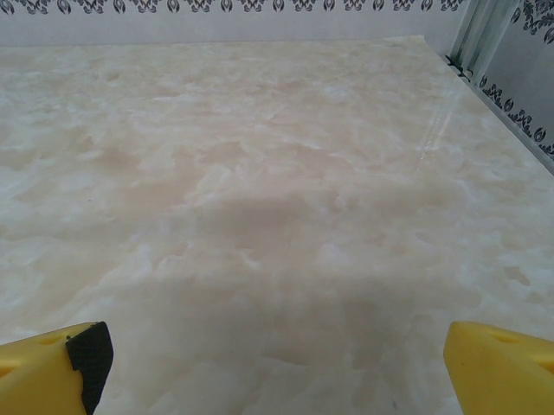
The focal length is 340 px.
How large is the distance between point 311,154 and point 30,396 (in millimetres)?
232

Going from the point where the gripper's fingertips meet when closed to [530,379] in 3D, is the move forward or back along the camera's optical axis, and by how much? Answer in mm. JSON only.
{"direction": "back", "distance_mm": 29}

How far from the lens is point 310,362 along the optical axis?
163 mm

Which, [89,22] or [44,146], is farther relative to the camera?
[89,22]

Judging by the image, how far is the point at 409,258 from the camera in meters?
0.205

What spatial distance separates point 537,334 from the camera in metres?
0.175

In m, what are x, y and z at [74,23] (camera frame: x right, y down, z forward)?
(-0.232, -0.214, 0.385)

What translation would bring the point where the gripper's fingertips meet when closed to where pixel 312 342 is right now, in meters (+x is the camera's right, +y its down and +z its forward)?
(0.017, 0.030, 0.076)

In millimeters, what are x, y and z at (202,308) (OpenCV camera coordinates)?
(-39, 52, 181)

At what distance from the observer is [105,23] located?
0.388 m

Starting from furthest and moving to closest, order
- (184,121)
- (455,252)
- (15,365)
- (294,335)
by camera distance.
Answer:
(184,121), (455,252), (294,335), (15,365)

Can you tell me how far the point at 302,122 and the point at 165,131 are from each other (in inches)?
4.63

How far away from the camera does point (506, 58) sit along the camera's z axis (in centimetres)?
39.0

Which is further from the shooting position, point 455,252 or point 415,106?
point 415,106

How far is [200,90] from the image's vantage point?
33.4 cm

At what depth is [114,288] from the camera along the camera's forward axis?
0.616 feet

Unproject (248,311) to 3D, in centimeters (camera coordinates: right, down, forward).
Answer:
(-1.5, 5.3, 18.0)

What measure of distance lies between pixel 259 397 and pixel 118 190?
0.548 ft

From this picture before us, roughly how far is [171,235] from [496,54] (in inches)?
17.01

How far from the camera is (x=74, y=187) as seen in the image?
0.241 metres

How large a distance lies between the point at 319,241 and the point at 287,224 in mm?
24

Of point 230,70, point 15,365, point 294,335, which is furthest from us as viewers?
point 230,70

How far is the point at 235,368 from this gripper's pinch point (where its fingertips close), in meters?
0.081

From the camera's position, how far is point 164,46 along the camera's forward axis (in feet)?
1.319

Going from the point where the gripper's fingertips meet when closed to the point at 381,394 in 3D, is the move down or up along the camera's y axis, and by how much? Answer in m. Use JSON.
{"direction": "down", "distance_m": 0.049}

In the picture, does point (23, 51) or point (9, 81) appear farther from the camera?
point (23, 51)

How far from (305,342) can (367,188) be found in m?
0.123
